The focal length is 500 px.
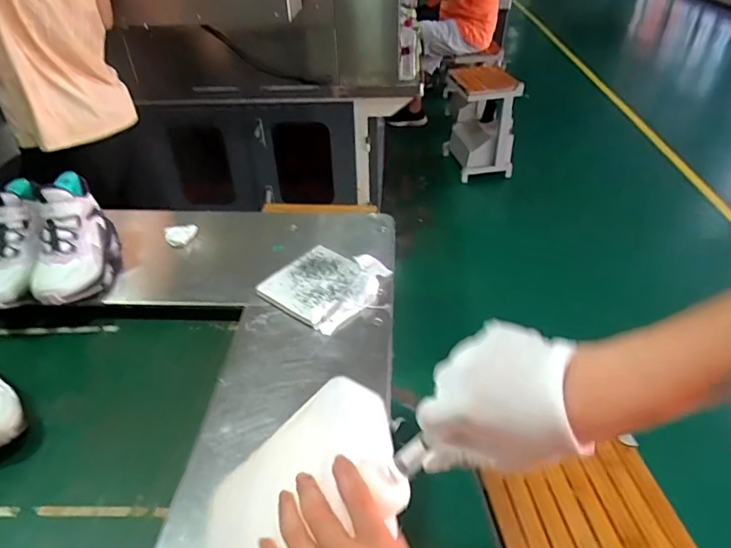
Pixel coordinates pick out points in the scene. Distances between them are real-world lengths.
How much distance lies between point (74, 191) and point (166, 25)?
3.285ft

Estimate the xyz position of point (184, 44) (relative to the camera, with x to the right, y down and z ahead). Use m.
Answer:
(-0.597, -0.755, 1.652)

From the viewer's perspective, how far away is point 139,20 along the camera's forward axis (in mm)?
1529

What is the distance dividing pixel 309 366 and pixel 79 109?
1034 millimetres

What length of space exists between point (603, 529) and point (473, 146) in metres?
2.15

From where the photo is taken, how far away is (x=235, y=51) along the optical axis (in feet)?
5.68

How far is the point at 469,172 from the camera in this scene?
8.773 ft

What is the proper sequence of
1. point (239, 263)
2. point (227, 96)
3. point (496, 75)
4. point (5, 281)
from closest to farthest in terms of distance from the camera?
point (5, 281), point (239, 263), point (227, 96), point (496, 75)

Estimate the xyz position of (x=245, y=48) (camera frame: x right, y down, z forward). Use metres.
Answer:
(-0.412, -0.774, 1.721)

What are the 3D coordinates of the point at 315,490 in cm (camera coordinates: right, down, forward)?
(-3.6, 15.7, 36.2)

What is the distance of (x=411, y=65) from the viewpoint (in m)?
1.82

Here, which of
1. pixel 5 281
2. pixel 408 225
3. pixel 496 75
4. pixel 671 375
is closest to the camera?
pixel 671 375

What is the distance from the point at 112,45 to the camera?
5.208 ft

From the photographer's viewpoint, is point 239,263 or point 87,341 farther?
point 239,263

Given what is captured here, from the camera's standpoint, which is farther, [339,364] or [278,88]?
[278,88]

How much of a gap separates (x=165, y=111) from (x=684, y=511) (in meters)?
1.85

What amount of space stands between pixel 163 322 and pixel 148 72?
47.74 inches

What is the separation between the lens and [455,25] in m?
2.62

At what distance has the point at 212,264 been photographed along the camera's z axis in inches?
37.32

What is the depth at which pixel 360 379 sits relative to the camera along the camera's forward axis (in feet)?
2.29

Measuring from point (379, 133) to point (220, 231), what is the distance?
1947 mm

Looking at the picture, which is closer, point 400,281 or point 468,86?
point 400,281

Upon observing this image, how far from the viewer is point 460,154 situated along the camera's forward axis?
9.067 feet
